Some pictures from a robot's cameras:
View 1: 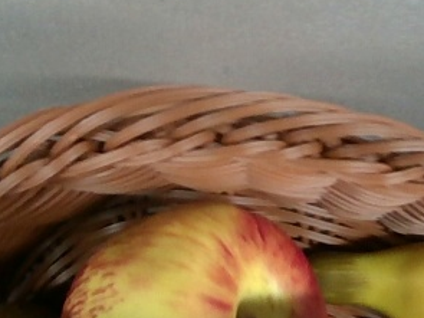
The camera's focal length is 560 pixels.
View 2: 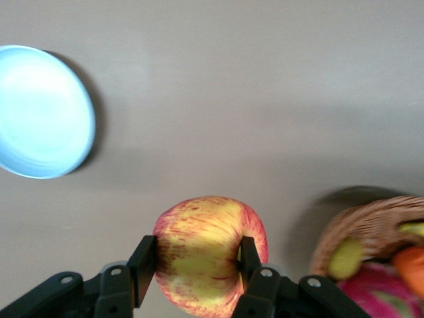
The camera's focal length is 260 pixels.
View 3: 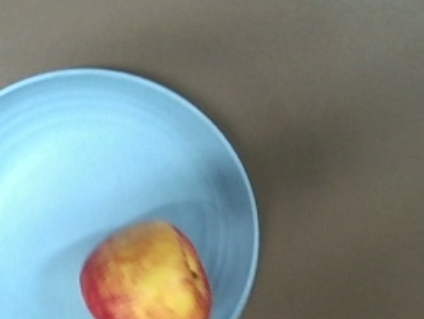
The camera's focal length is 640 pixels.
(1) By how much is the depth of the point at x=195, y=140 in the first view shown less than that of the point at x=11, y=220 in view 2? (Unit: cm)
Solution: 32.7
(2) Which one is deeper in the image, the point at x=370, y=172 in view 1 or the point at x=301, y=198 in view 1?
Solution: point at x=301, y=198 in view 1
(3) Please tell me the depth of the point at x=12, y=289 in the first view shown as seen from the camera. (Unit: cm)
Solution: 19.8
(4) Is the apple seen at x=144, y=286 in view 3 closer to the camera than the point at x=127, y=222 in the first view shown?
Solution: nope
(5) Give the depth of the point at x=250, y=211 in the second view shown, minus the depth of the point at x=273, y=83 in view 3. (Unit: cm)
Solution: -25.5
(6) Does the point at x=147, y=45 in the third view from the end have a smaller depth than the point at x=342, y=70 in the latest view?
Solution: yep
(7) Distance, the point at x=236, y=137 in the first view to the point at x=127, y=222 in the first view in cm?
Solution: 6.8
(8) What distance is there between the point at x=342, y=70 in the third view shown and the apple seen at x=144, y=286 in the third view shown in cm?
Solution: 18.9
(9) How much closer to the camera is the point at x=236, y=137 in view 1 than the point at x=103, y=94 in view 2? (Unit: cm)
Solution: 25.8
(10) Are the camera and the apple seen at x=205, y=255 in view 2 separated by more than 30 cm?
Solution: nope
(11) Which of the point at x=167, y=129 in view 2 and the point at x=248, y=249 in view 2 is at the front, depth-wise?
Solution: point at x=248, y=249 in view 2
